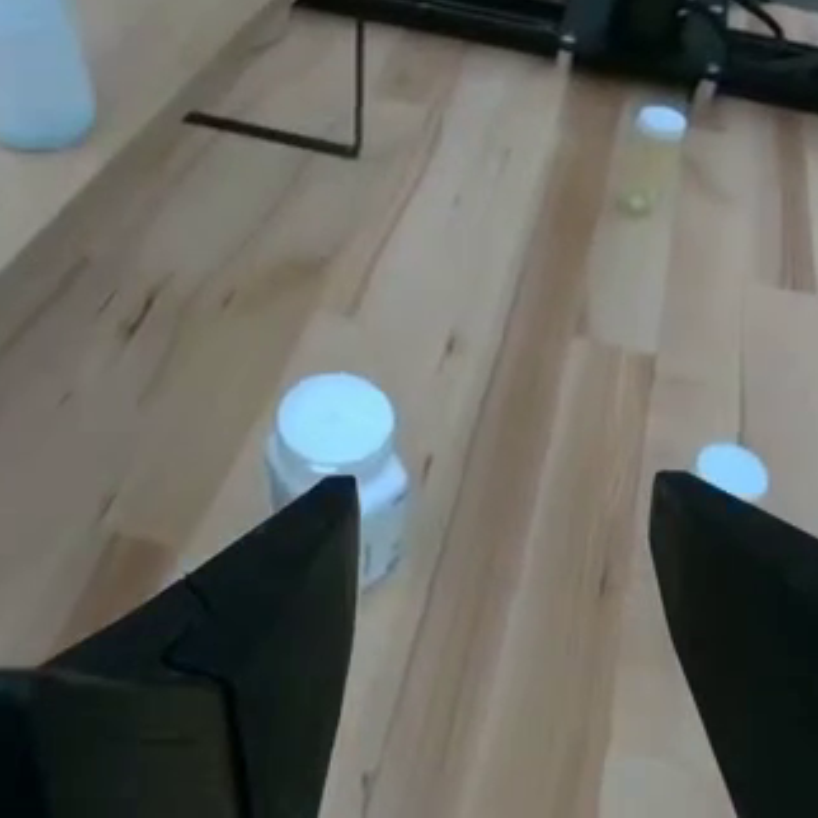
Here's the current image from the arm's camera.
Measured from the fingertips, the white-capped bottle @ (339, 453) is 16.2 cm away.
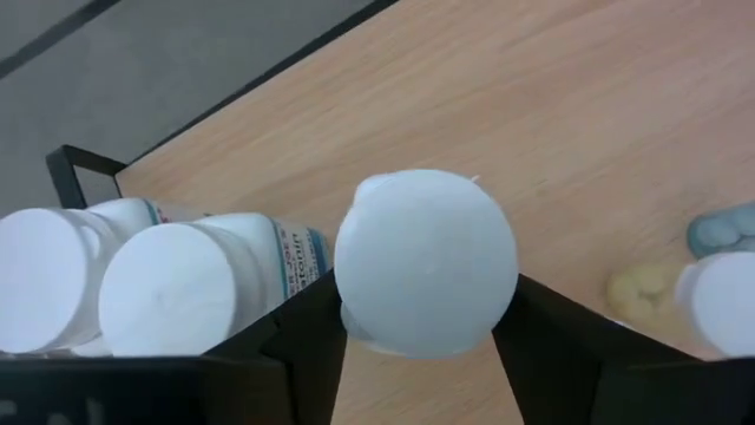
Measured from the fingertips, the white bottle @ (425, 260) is 3.4 cm away.
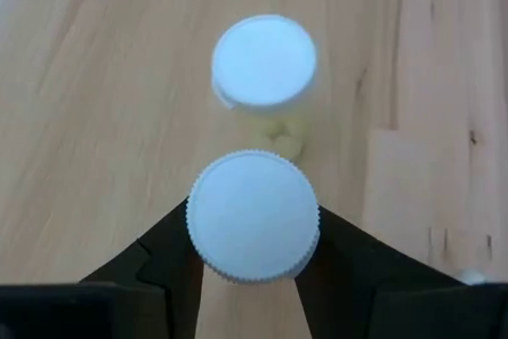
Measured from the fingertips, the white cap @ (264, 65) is 4.4 cm away.
